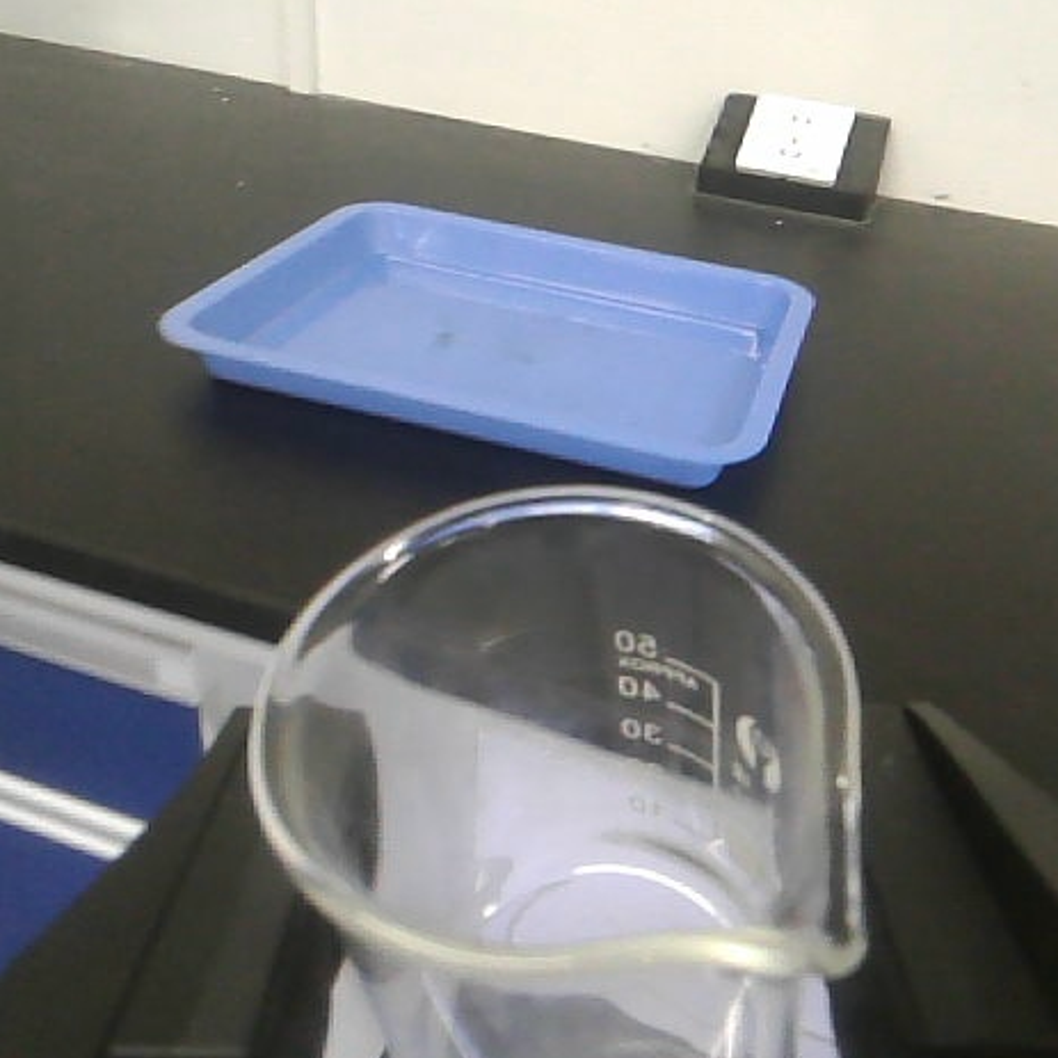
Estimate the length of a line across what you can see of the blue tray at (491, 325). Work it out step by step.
Physical span ≈ 32.7 cm
Endpoints: (242, 267), (782, 393)
Apparent span = sqrt((782 - 242)^2 + (393 - 267)^2) = 555 px
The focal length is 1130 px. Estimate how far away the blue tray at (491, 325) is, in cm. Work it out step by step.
Distance from the camera = focal length * physical span / apparent span = 1130 * 32.7 / 555 = 66.6 cm
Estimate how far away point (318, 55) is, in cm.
115.2
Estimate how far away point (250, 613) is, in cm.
45.9
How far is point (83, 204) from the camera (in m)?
0.828
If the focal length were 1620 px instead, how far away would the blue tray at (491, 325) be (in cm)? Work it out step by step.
Distance from the camera = focal length * physical span / apparent span = 1620 * 32.7 / 555 = 95.4 cm
